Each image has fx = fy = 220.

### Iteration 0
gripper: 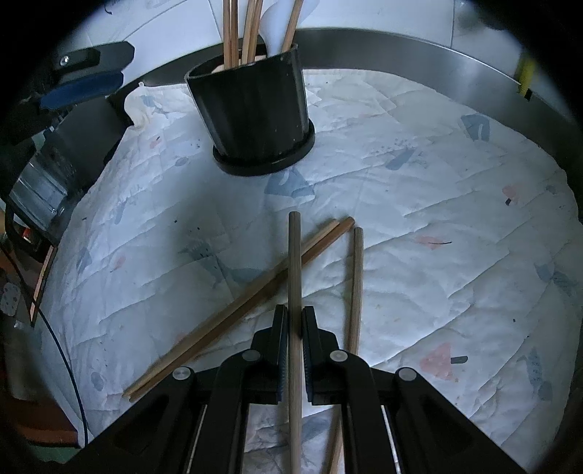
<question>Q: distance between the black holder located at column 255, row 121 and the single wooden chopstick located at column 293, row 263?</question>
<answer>Roughly 11.8 centimeters</answer>
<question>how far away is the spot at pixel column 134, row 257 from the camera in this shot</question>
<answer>Roughly 18.4 centimeters</answer>
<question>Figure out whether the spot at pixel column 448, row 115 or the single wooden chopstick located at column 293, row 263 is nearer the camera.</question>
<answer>The single wooden chopstick located at column 293, row 263</answer>

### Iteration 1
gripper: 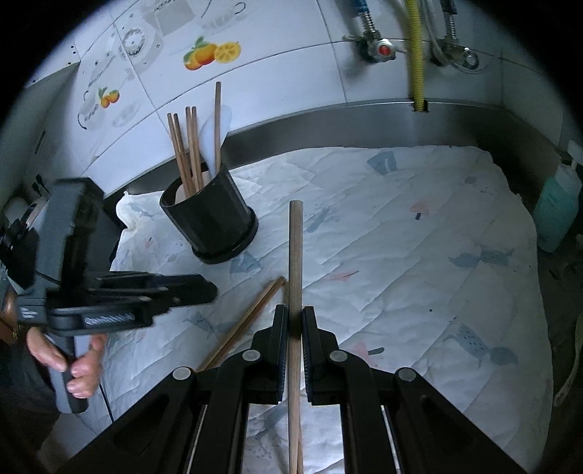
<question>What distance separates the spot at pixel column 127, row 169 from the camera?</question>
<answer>Roughly 40.4 centimeters</answer>
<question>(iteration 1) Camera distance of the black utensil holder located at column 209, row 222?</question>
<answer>Roughly 26.1 centimeters</answer>

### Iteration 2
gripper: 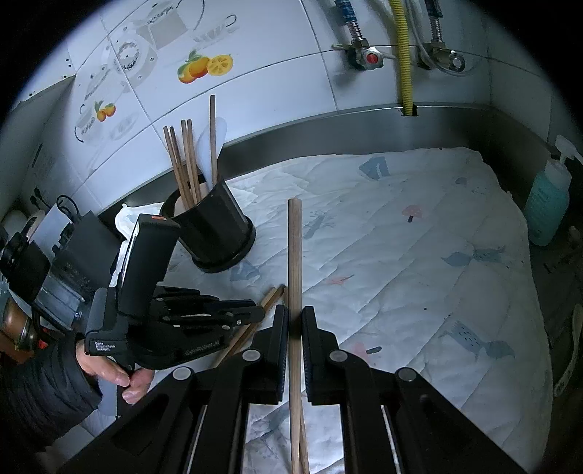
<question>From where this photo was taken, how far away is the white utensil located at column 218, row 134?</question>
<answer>Roughly 27.0 centimeters</answer>
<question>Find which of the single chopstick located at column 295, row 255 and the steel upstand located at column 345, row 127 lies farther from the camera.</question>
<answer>The steel upstand</answer>
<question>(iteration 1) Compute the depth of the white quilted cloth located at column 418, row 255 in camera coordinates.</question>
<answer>Roughly 22.3 centimeters</answer>
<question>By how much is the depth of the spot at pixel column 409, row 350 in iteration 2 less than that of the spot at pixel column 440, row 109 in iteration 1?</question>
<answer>7.7 centimeters</answer>

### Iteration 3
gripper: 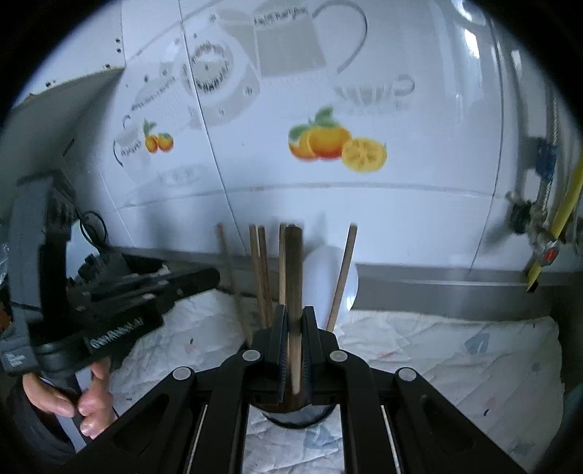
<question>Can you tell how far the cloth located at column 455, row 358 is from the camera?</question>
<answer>Roughly 23.5 centimeters</answer>
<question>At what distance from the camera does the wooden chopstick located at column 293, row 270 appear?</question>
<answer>Roughly 14.0 centimeters</answer>
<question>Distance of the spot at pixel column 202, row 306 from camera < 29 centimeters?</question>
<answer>No</answer>
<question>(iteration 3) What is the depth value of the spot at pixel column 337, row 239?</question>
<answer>Roughly 27.5 centimeters</answer>
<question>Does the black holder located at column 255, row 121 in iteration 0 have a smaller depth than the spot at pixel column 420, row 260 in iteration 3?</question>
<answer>Yes</answer>
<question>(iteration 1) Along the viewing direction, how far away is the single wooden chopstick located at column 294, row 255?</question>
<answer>Roughly 13.9 centimeters</answer>
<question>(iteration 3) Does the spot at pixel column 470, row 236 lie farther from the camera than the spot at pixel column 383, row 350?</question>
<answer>No</answer>
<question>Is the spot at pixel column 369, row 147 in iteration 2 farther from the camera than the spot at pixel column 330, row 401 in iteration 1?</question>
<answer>Yes</answer>
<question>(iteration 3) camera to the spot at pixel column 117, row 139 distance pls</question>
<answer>Roughly 26.0 centimeters</answer>
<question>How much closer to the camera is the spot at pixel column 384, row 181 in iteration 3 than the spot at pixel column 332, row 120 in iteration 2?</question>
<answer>9.6 centimeters</answer>
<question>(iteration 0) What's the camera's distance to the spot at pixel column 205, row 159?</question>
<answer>Roughly 23.2 centimeters</answer>
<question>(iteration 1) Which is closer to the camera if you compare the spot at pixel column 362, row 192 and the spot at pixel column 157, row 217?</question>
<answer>The spot at pixel column 362, row 192</answer>
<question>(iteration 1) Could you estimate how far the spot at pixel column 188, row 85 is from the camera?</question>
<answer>Roughly 27.3 centimeters</answer>
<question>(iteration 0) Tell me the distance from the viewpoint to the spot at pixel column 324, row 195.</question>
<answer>Roughly 18.3 centimeters</answer>
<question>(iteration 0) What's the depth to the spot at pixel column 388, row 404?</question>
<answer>Roughly 5.6 centimeters</answer>
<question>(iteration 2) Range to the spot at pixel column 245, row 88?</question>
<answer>Roughly 28.6 centimeters</answer>
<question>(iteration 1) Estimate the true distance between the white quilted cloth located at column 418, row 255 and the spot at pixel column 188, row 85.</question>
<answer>Roughly 43.4 centimeters</answer>
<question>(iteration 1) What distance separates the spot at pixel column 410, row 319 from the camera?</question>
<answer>Roughly 18.3 centimeters</answer>
